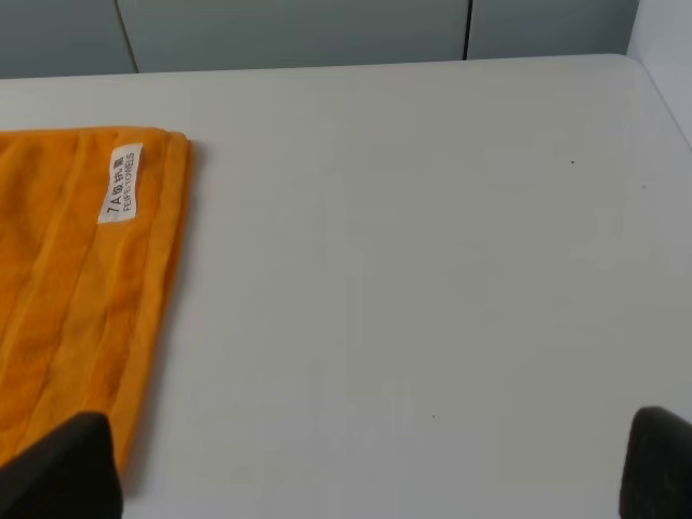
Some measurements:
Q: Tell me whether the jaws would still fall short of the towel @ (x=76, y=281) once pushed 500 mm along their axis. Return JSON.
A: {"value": false}
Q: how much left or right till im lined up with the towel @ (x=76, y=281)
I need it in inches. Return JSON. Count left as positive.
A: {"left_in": 7.0}
